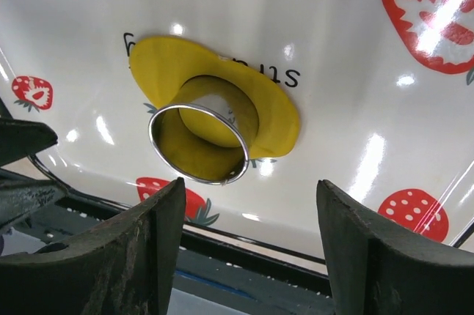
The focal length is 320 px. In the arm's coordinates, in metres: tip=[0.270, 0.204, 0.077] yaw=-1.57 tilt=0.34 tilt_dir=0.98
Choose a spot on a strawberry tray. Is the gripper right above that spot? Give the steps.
Strawberry tray: at (414, 53)
Going straight down, the gripper lands at: (279, 117)
Offset right in the picture ≈ 0.063 m
Offset up in the picture ≈ 0.049 m
Picture right, in the arm's axes = (cos(yaw), sin(yaw)) = (cos(-1.57), sin(-1.57)) = (0.001, -1.000)
Picture up, in the arm's axes = (-sin(yaw), cos(yaw)) = (1.000, 0.001)
Move = offset right × picture right + offset up × picture up = 0.063 × (0.001, -1.000) + 0.049 × (1.000, 0.001) = (0.049, -0.063) m
New position = tip + move = (0.270, 0.204) + (0.049, -0.063) = (0.319, 0.141) m
Distance to move = √(0.049² + (-0.063)²) = 0.080 m
Lined up (within 0.02 m)? 0.080 ≥ 0.02, so no
